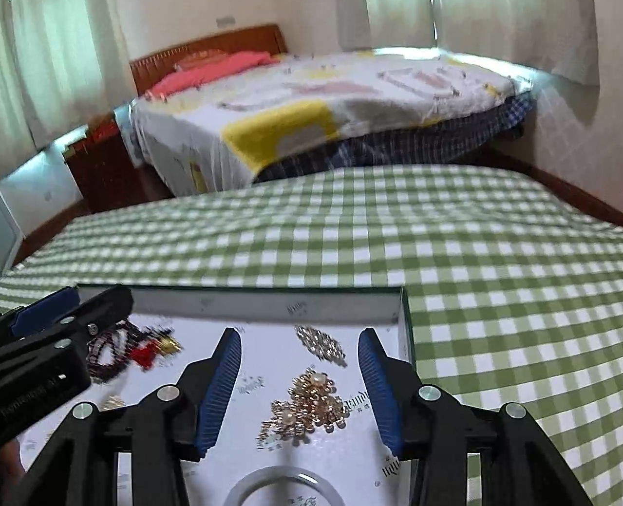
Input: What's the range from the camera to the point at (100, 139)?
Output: approx. 157.5 cm
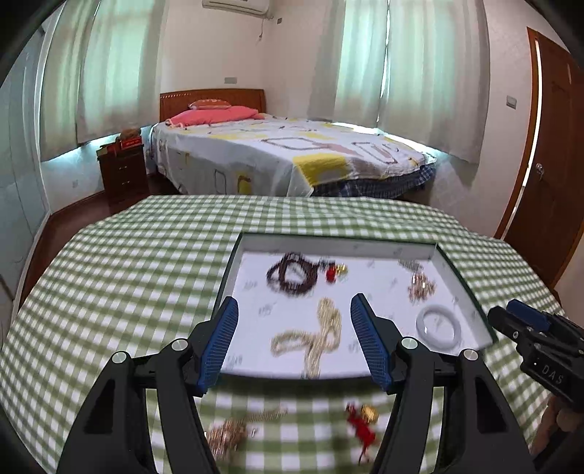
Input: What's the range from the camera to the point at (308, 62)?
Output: approx. 183.1 cm
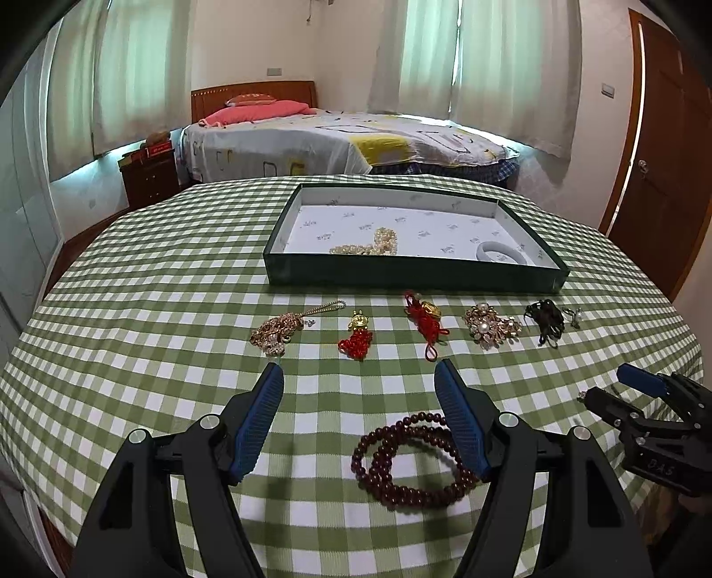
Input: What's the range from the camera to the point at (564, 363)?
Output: approx. 19.3 cm
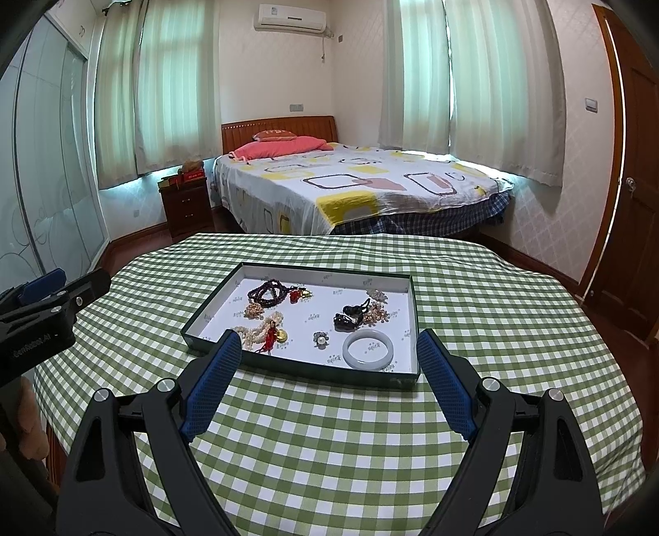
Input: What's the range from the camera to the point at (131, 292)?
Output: approx. 46.4 cm
